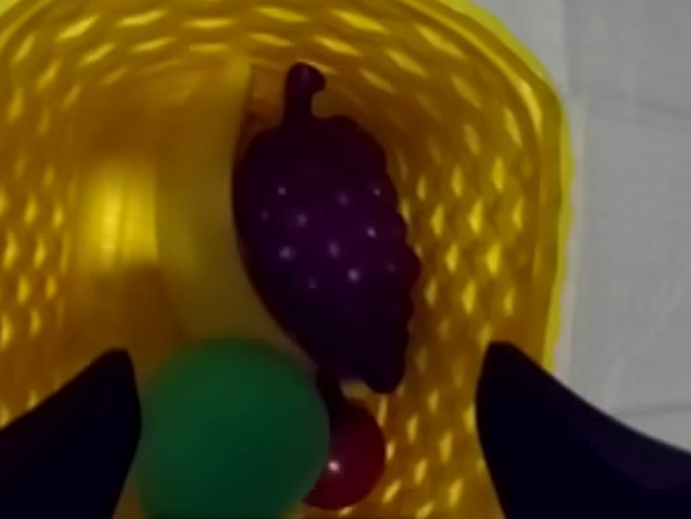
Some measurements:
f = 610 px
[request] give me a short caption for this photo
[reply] toy fruit in a yellow basket, seen between two dark gripper fingers.
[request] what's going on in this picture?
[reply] a gripper with dark fingers is over a yellow basket with a purple bunch of grapes, a banana, a round green object and a small red fruit in it, with a pale cloth-like surface off to the right.
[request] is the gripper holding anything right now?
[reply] doesn't look like it
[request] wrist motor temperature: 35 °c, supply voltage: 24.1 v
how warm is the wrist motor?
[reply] 35 °c
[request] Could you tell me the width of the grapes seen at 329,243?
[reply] 60 mm
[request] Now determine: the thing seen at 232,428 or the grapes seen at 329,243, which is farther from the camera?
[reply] The grapes
